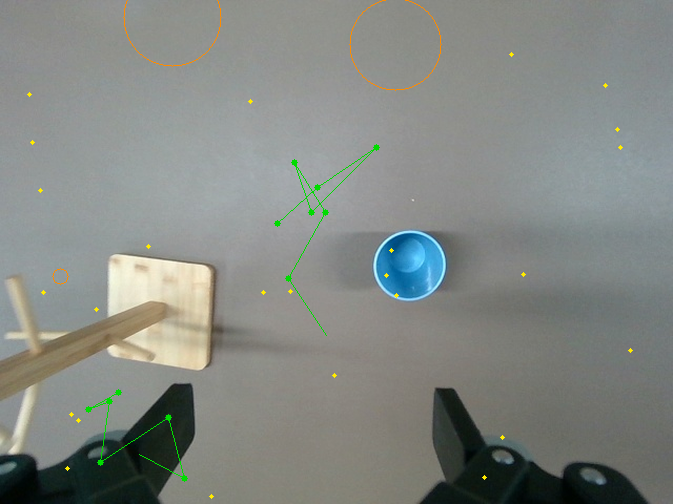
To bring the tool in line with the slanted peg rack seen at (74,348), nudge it left.
